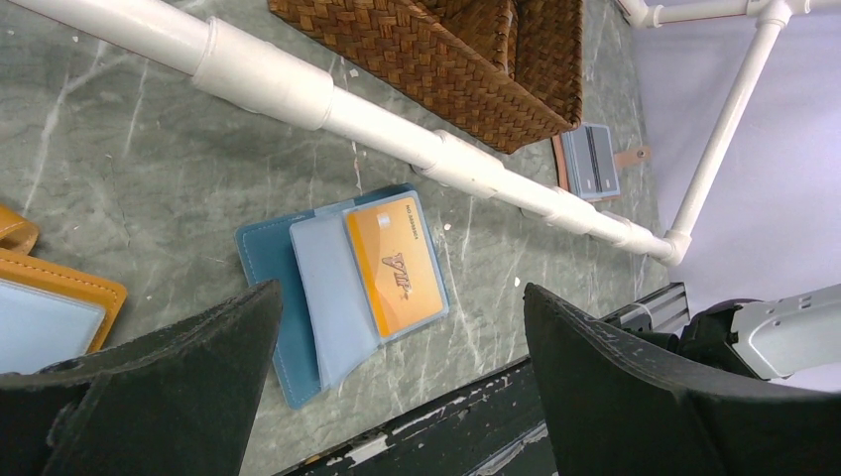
How long is the orange-gold card at its longest point, in mm?
Answer:
End to end, the orange-gold card spans about 87 millimetres.
